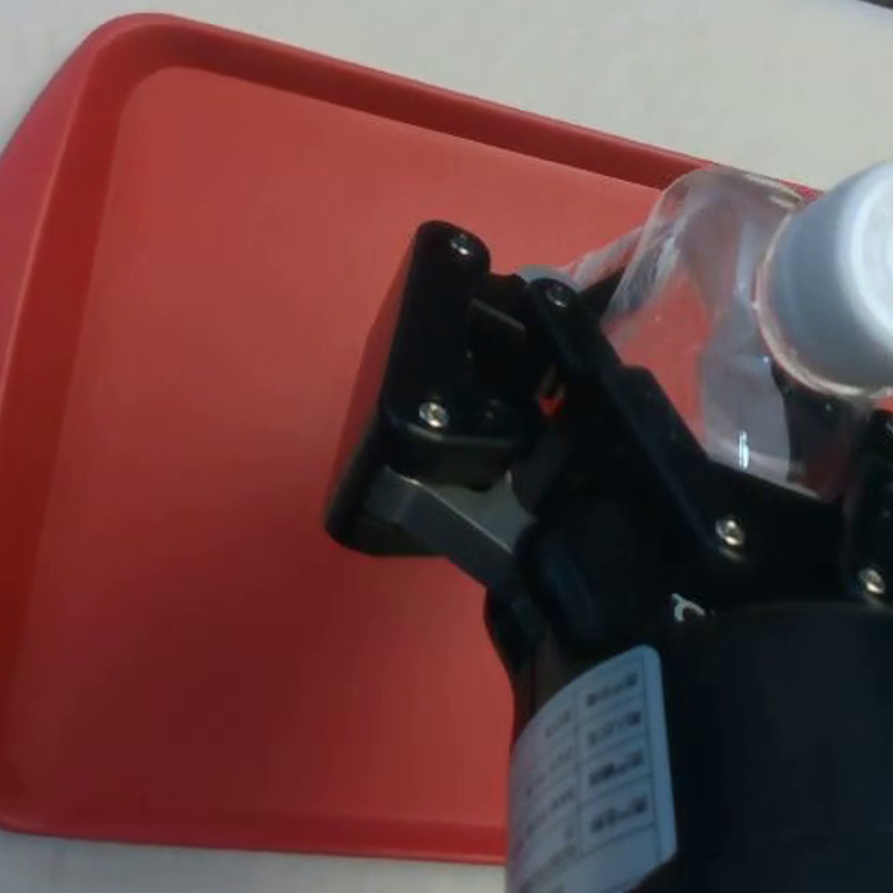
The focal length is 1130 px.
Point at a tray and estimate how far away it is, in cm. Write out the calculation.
Position in the image: (175, 669)
Opposite edges: (150, 840), (362, 69)
Apparent size = √((362 - 150)² + (840 - 69)²) = 800 px
True size ≈ 26.3 cm
Depth = focal length × true size / apparent size = 1130 × 26.3 / 800 = 37.1 cm
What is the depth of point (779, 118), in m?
0.457
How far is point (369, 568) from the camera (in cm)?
38.9
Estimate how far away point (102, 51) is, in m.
0.363
